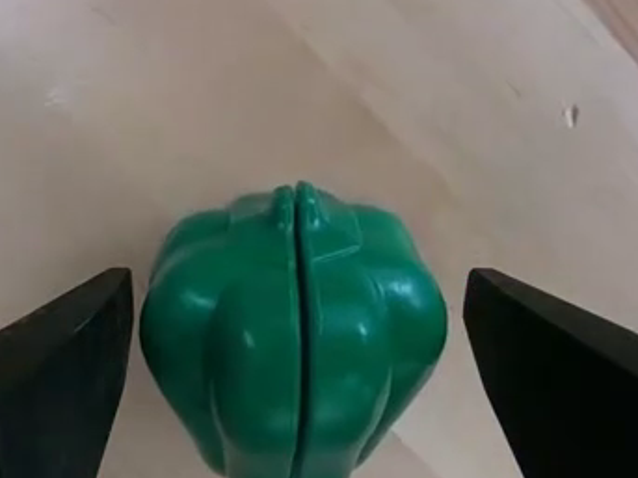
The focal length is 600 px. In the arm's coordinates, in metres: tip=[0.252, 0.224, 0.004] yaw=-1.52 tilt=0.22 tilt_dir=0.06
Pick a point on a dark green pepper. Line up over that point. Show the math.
Dark green pepper: pixel (292, 343)
Where the gripper would land: (312, 299)
Error right in the image ≈ -0.005 m
Error up in the image ≈ 0.001 m
Image right, in the arm's axes = (cos(yaw), sin(yaw)) = (cos(-1.52), sin(-1.52)) = (0.051, -0.999)
Image up, in the arm's axes = (-sin(yaw), cos(yaw)) = (0.999, 0.051)
Move = error right × image right + error up × image up = -0.005 × (0.051, -0.999) + 0.001 × (0.999, 0.051) = (0.001, 0.005) m
Target = tip + move = (0.252, 0.224) + (0.001, 0.005) = (0.253, 0.229) m
Distance to move = √(0.001² + 0.005²) = 0.005 m
Already lined up (within 0.02 m)? 0.005 < 0.02, so yes
